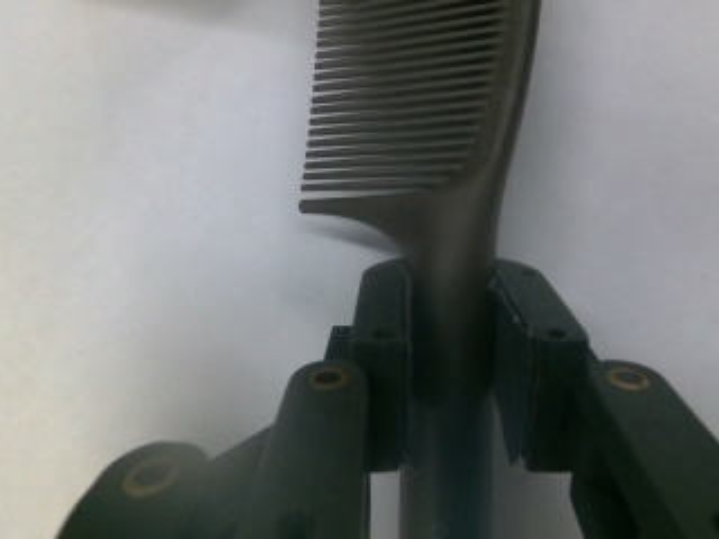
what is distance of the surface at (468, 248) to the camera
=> 8.1 cm
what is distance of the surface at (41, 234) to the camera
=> 15.1 cm
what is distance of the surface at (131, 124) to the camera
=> 14.6 cm
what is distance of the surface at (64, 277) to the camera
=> 14.8 cm
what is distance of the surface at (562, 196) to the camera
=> 11.6 cm
